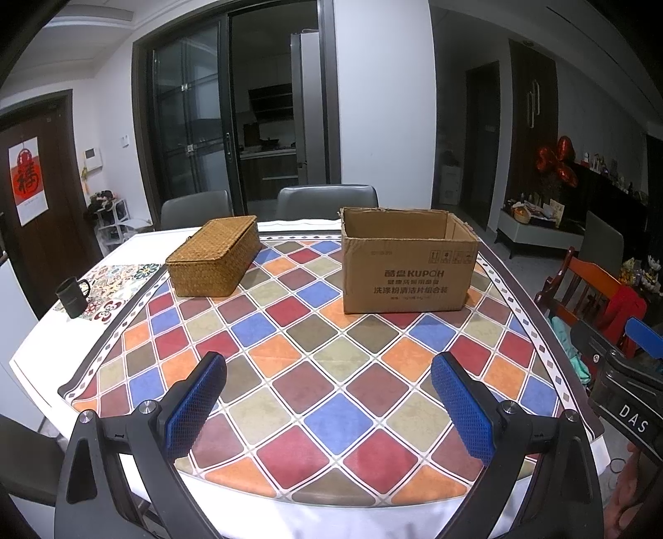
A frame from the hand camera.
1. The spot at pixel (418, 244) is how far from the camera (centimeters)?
37 cm
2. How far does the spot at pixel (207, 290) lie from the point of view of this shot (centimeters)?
51 cm
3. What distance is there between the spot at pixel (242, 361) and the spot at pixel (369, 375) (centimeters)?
20 cm
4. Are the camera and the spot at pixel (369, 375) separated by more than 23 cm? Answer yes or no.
yes
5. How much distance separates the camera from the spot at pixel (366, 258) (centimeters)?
39 cm
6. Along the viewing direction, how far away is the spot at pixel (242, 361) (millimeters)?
375 mm
